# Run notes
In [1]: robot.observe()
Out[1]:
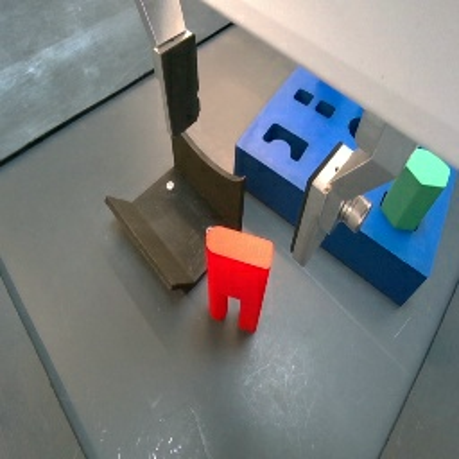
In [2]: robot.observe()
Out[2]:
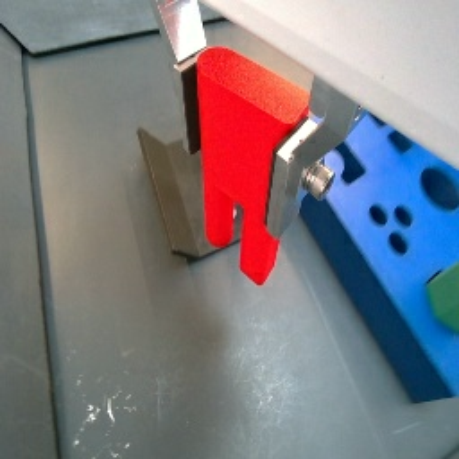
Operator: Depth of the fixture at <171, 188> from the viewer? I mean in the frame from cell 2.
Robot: 30.1cm.
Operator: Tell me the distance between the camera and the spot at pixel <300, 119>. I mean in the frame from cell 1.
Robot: 36.5cm.
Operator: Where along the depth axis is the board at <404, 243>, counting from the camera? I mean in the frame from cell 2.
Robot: 26.7cm.
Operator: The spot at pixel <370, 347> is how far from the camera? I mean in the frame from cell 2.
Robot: 27.4cm.
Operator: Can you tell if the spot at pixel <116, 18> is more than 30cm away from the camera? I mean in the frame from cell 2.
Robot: Yes.
